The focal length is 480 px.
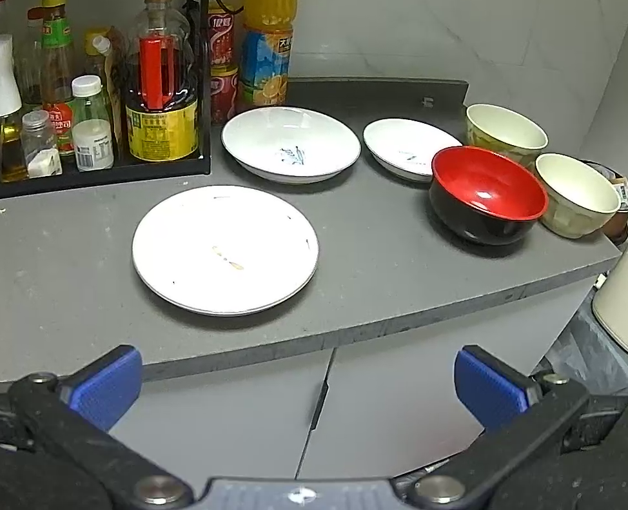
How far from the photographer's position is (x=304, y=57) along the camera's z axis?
0.795 meters

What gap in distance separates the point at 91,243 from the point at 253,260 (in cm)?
19.2

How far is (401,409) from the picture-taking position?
691mm

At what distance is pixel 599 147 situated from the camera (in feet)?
3.904

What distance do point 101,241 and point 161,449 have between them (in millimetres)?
269

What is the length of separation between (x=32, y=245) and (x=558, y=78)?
1.165m

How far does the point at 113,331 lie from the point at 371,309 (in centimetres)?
26.4

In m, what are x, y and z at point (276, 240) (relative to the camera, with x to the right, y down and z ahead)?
(-0.042, -0.017, 0.541)

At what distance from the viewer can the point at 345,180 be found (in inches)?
26.81

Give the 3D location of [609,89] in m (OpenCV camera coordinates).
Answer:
(0.833, -0.451, 1.109)

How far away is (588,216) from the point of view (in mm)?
600

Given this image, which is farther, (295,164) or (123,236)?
(295,164)

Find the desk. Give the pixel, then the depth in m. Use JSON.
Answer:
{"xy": [48, 282], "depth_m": 0.464}

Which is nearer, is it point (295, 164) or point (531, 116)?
point (295, 164)

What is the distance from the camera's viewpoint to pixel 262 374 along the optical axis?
0.509 metres

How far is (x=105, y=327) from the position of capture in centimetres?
43.8

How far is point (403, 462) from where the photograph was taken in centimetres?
87.4

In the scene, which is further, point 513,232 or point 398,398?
point 398,398
